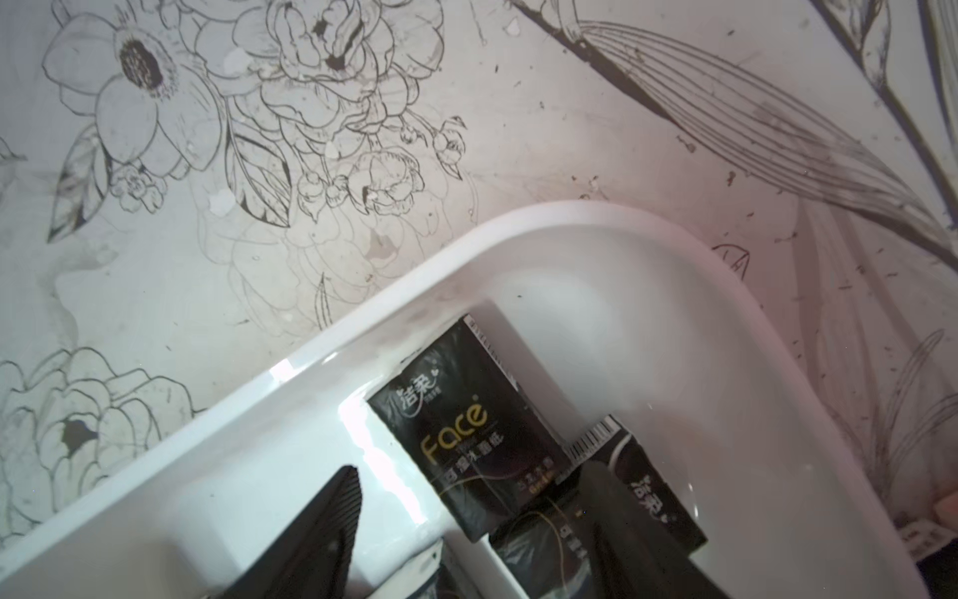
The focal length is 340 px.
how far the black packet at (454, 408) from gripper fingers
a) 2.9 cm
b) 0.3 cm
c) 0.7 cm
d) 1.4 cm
a) 2.9 cm
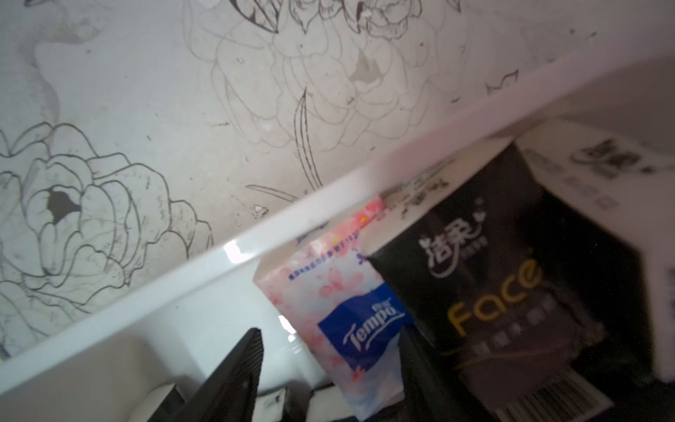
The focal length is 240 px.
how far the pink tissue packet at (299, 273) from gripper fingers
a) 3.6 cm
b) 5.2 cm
a) 3.6 cm
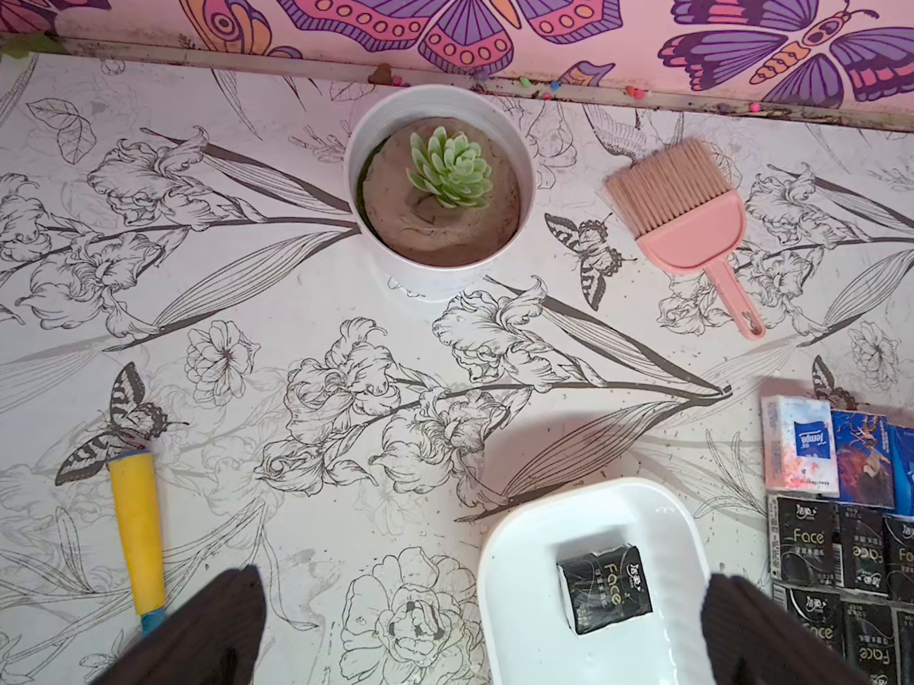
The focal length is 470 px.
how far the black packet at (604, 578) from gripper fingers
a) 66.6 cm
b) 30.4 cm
b) 30.4 cm
